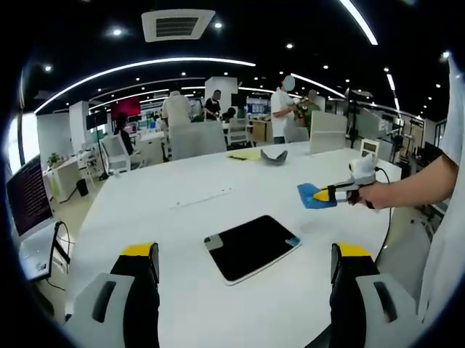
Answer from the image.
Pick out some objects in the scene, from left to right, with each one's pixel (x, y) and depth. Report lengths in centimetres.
- gray office chair: [118, 159], 159.4 cm
- gray office chair: [195, 139], 116.8 cm
- gray office chair: [237, 133], 318.4 cm
- black tablet: [240, 252], 36.2 cm
- yellow paper: [249, 154], 115.2 cm
- gray office chair: [293, 133], 165.8 cm

